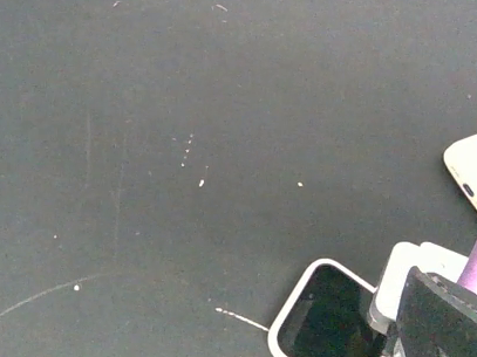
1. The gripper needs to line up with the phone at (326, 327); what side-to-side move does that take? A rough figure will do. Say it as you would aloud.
Nine centimetres to the right.
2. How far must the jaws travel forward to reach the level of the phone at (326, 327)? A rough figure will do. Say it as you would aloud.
Fourteen centimetres.
